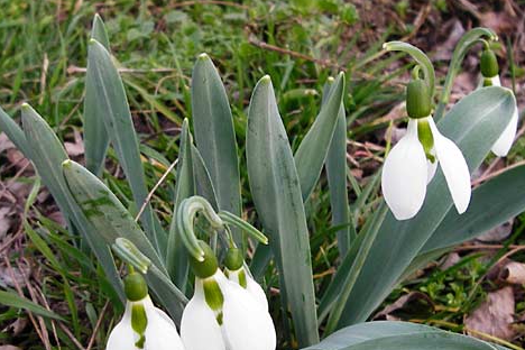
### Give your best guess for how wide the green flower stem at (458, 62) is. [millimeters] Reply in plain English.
The true width of the green flower stem at (458, 62) is 4 mm.

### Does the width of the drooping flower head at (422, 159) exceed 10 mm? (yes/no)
yes

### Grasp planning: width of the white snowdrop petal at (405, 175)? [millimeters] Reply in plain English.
The estimated width of the white snowdrop petal at (405, 175) is 12 mm.

